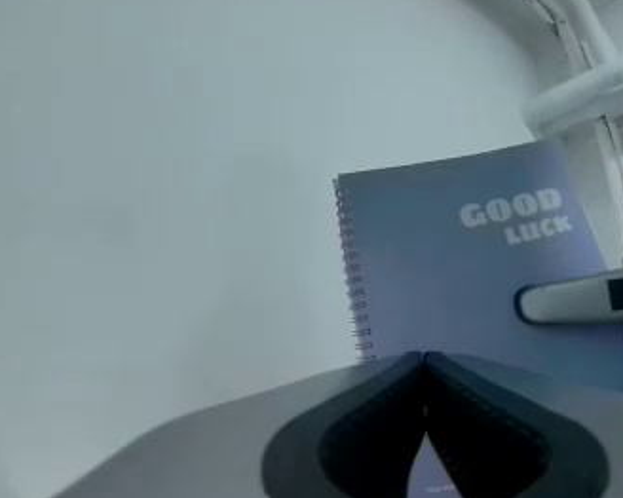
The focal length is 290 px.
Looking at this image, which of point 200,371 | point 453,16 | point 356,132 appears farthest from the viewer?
point 453,16

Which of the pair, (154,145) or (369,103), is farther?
(369,103)

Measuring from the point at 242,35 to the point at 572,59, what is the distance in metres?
1.538

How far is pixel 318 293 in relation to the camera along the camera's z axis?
2.137ft

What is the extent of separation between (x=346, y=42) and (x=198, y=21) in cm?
41.7

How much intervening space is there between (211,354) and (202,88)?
0.555 m

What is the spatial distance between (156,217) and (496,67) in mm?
1436

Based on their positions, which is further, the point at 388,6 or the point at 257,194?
the point at 388,6

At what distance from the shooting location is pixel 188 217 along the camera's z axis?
588 mm

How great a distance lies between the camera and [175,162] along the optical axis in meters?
0.588

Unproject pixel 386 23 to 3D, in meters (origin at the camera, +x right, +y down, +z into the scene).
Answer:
(0.205, -0.775, 0.793)

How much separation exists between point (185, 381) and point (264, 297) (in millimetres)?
223

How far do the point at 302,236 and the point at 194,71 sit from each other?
456 millimetres

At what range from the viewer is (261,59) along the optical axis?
2.165ft

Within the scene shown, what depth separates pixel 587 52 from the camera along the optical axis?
769 millimetres

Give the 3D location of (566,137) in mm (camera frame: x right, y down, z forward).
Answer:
(1377, -612, 1081)

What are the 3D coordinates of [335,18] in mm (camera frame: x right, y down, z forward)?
(23, -704, 736)

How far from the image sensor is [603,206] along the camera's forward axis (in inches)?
37.42

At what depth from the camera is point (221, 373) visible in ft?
1.883

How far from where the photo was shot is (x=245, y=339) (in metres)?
0.598

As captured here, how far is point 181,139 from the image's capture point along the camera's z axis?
59.5 centimetres

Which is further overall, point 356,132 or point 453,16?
point 453,16

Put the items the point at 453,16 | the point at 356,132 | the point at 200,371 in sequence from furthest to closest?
the point at 453,16
the point at 356,132
the point at 200,371
